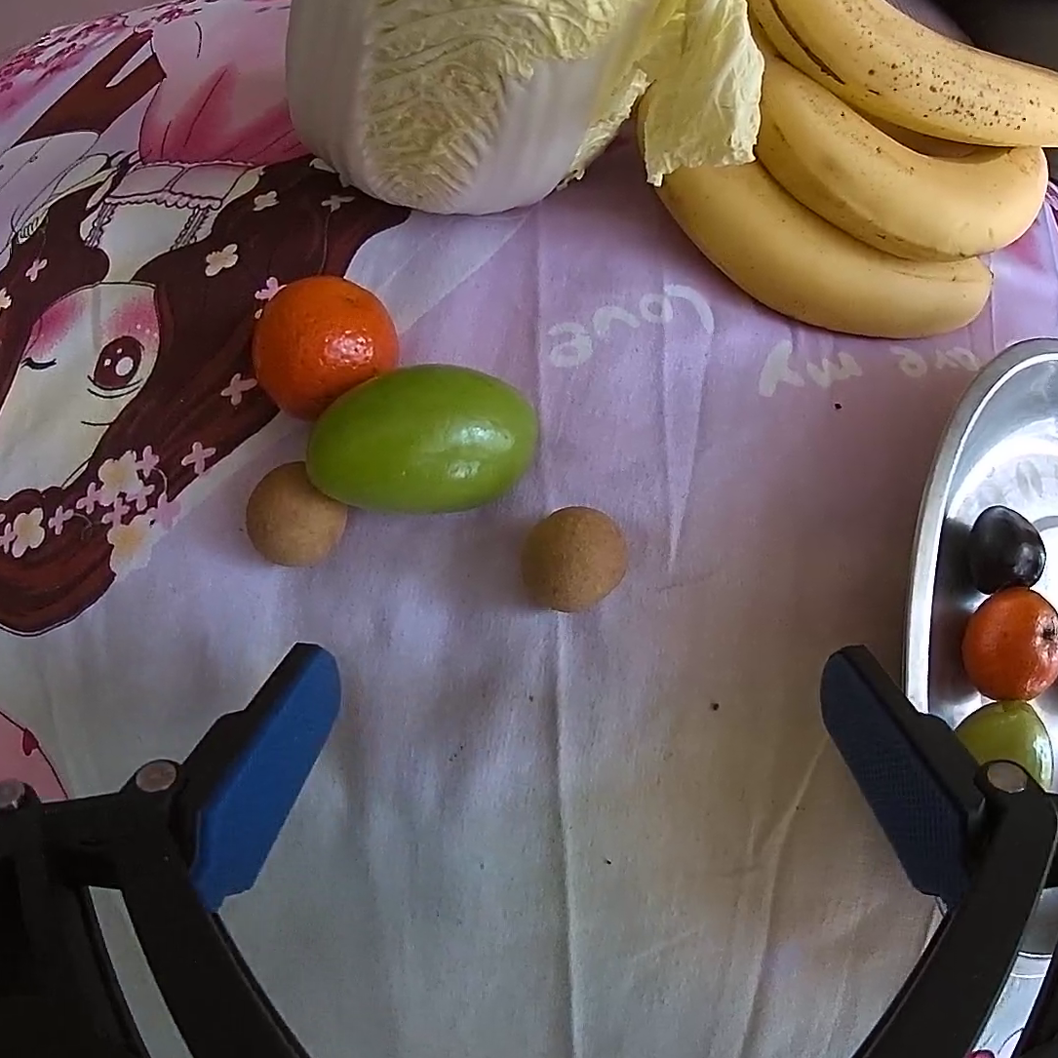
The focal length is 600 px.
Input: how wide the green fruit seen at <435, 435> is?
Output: Roughly 3.4 cm
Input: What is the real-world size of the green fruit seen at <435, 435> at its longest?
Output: Roughly 5.5 cm
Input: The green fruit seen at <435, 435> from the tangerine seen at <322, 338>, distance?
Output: Roughly 4.1 cm
